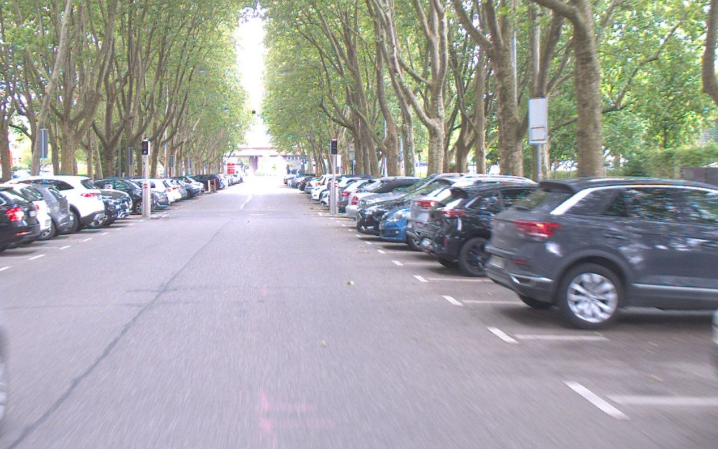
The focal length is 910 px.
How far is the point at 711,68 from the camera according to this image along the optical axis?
2956 cm

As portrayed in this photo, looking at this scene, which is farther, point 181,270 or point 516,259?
point 181,270

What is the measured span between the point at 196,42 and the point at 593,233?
69.9 meters

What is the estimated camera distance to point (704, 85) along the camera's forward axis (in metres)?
29.6

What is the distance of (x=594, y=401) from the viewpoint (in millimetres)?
6451

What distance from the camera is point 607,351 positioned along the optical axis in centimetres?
848

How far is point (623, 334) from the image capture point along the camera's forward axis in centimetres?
919

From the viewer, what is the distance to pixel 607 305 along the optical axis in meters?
9.66

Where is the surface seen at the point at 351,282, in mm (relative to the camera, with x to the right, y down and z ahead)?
(-113, 785, 13302)

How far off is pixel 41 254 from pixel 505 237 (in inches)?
458

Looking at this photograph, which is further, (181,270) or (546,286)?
(181,270)

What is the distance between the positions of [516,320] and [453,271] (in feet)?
17.1

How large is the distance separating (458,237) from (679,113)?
148 ft

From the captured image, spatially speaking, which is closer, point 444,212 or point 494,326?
point 494,326

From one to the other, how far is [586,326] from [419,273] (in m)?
5.05

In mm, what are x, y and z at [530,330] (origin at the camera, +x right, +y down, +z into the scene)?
(1730, 1012, 9479)

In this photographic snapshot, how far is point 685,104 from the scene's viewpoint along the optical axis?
188 feet

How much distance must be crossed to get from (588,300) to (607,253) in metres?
0.51

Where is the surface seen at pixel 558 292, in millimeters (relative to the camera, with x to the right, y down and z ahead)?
(2067, 668, 9750)

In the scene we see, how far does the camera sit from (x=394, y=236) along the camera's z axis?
1977cm

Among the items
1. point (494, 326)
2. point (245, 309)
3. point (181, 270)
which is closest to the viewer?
point (494, 326)

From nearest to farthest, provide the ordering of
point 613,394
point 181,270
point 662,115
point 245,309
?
point 613,394, point 245,309, point 181,270, point 662,115

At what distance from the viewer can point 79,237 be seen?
79.0 ft
